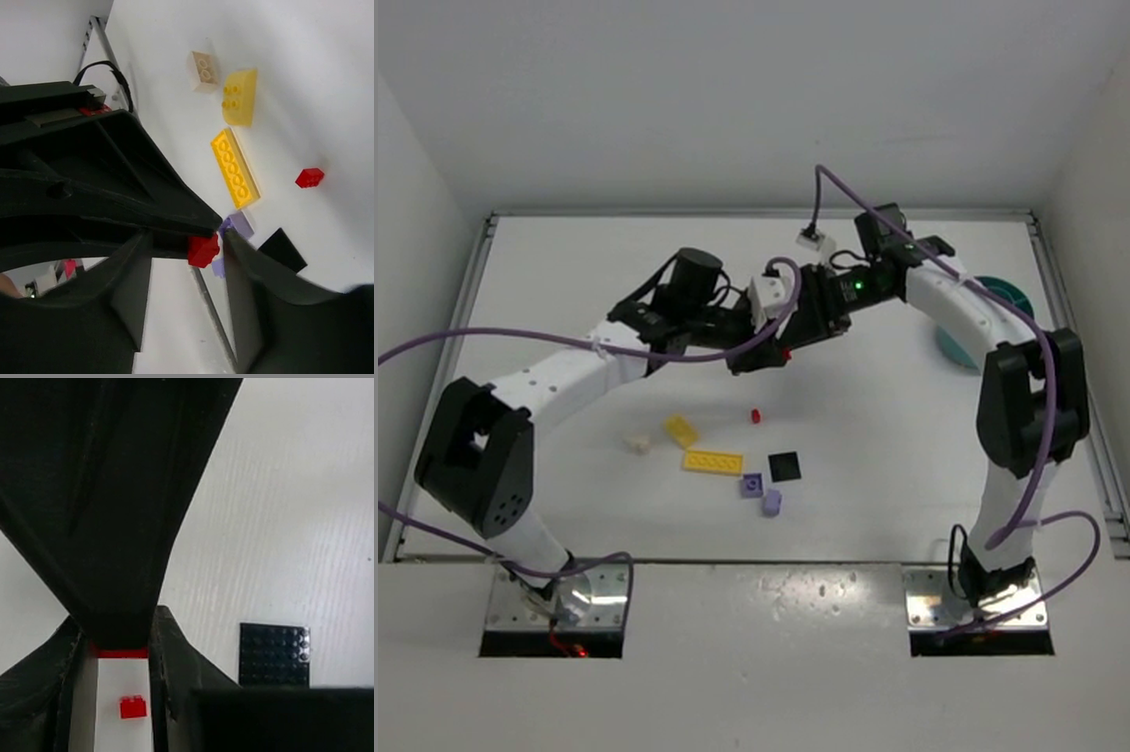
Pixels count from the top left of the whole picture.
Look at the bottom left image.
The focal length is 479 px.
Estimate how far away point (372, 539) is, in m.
0.338
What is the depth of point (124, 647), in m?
0.110
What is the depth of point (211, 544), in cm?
32.9
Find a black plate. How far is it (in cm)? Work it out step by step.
Pixel: (276, 655)
Edges: (239, 654), (308, 656)
Span in the image = sqrt((308 - 239)**2 + (656 - 654)**2) = 69 px
Actual span ~ 4.7 cm
Depth = focal length * actual span / span in the image = 479 * 4.7 / 69 = 32.6 cm
